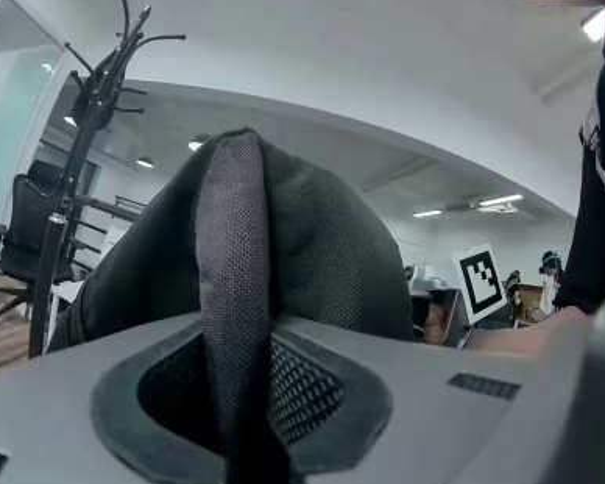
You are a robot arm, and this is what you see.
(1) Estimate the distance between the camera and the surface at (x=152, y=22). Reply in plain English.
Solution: 4.4 feet, roughly.
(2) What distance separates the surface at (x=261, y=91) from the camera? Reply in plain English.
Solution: Its depth is about 5.1 feet.
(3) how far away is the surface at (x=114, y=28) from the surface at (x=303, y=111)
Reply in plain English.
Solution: Roughly 7.4 feet in a straight line.
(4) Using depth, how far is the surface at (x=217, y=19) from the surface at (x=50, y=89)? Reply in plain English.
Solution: About 5.8 feet.
